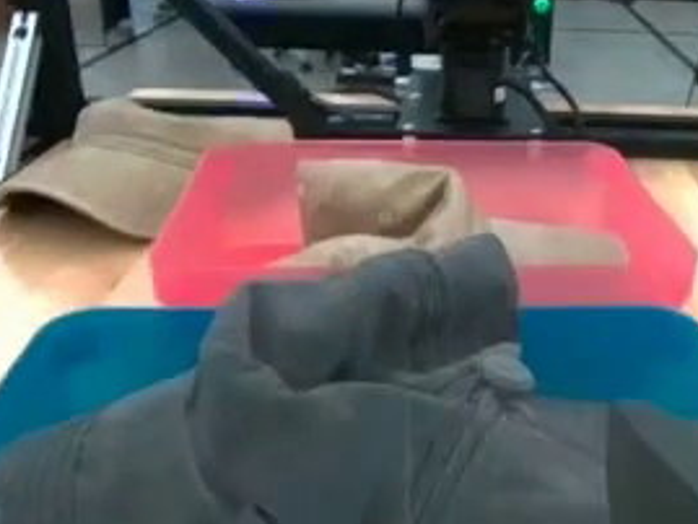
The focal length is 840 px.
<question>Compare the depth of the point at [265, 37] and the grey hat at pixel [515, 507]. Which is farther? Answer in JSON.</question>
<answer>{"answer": "point at [265, 37]"}</answer>
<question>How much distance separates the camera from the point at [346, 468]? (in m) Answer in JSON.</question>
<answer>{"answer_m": 0.082}</answer>
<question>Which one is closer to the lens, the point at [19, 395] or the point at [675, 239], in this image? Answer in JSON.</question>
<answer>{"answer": "point at [19, 395]"}</answer>
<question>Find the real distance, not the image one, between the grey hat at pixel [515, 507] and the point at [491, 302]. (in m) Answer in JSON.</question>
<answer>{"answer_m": 0.105}</answer>
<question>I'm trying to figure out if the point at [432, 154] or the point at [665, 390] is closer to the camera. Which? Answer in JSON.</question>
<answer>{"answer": "point at [665, 390]"}</answer>
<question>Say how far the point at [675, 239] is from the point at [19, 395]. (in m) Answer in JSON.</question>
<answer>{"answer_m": 0.296}</answer>
